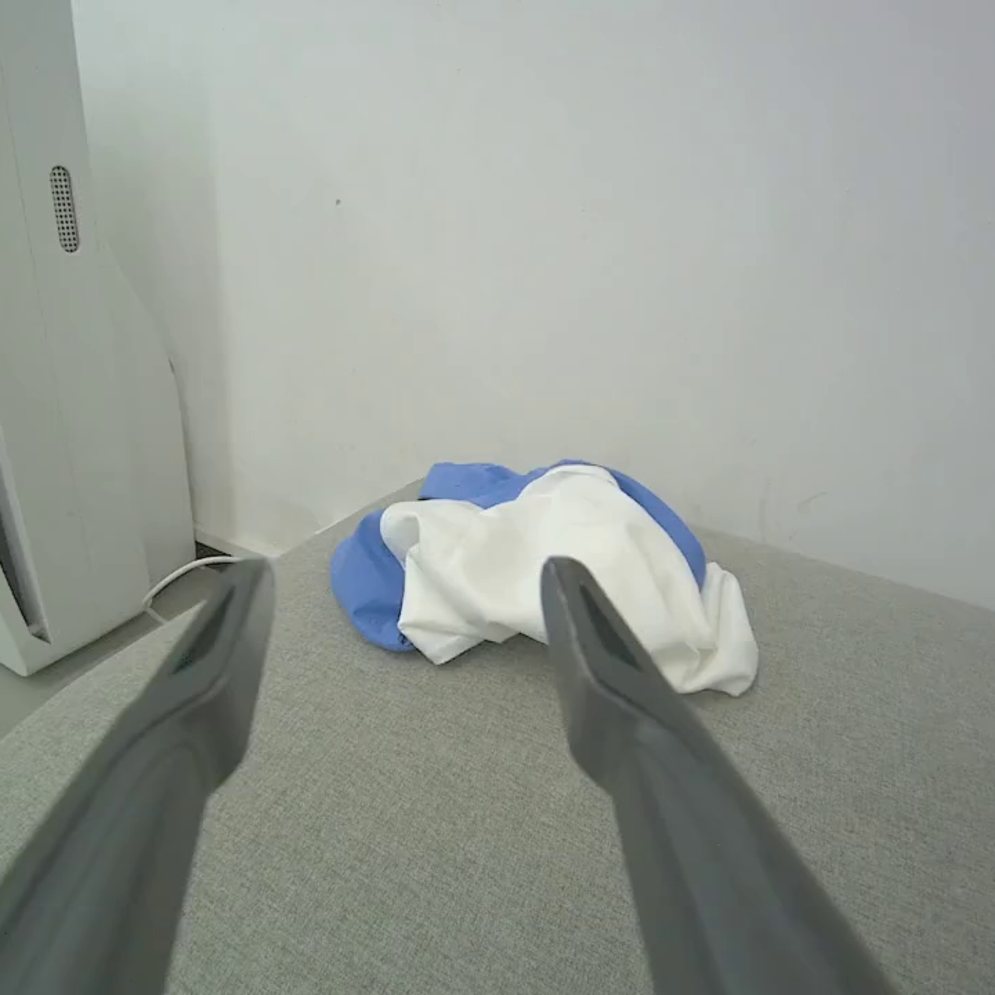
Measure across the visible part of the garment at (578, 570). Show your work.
True size ≈ 21.3 cm
Opposite edges: (342, 543), (739, 589)
Size in pixels = √((739 − 342)² + (589 − 543)²) = 400 px
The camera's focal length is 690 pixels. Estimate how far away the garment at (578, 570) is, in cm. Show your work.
Depth = focal length × true size / size in pixels = 690 × 21.3 / 400 = 36.7 cm
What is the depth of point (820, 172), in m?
0.55
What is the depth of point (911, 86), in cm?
49.9
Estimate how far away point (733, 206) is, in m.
0.59
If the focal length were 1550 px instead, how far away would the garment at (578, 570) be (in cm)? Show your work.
Depth = focal length × true size / size in pixels = 1550 × 21.3 / 400 = 82.5 cm
